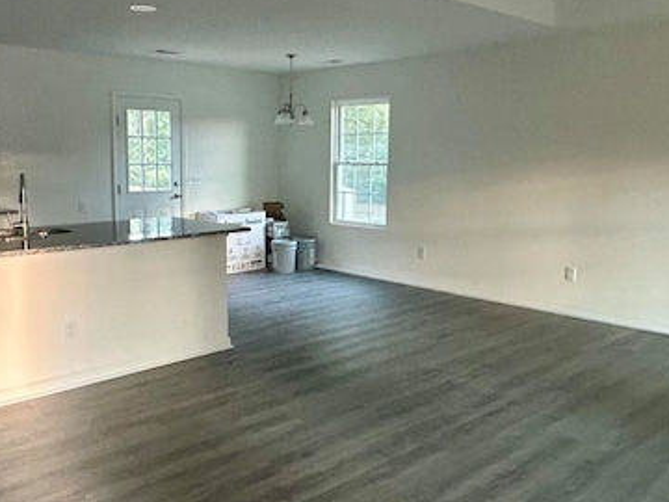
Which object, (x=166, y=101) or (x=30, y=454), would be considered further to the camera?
(x=166, y=101)

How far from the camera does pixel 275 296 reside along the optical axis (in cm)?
658

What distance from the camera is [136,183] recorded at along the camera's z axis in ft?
23.9

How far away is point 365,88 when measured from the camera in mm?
7499

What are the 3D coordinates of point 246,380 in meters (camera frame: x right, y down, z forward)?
(-0.58, 0.84, 4.15)

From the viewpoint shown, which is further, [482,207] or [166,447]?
[482,207]

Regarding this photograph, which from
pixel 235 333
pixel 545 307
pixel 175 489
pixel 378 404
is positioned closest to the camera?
pixel 175 489

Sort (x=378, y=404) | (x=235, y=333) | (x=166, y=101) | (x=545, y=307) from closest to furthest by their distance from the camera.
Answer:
(x=378, y=404) < (x=235, y=333) < (x=545, y=307) < (x=166, y=101)

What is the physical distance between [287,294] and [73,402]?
10.4 feet

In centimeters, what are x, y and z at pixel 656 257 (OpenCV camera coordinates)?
(264, 5, 547)

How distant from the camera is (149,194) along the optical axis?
7.41 metres

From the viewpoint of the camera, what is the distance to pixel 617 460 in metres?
3.23

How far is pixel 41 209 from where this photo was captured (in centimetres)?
653

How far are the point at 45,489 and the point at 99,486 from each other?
9.1 inches

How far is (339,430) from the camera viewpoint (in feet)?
11.3

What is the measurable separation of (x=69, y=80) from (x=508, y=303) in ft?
16.7

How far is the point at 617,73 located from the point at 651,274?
170 cm

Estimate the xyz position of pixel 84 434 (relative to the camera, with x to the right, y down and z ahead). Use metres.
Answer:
(-1.32, 0.97, 3.30)

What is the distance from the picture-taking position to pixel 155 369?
4.32 metres

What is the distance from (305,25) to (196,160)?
3161 millimetres

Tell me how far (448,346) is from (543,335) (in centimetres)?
91

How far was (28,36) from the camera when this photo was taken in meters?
5.61

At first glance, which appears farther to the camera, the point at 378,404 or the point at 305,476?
the point at 378,404
